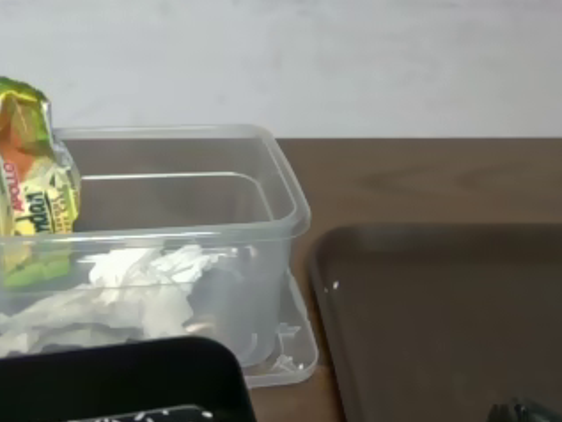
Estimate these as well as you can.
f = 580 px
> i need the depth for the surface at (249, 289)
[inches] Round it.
11
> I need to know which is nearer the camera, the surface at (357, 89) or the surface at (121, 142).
surface at (121, 142)
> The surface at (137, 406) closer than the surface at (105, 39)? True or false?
true
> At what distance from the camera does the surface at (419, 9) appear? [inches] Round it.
23
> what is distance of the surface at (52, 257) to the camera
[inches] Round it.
10
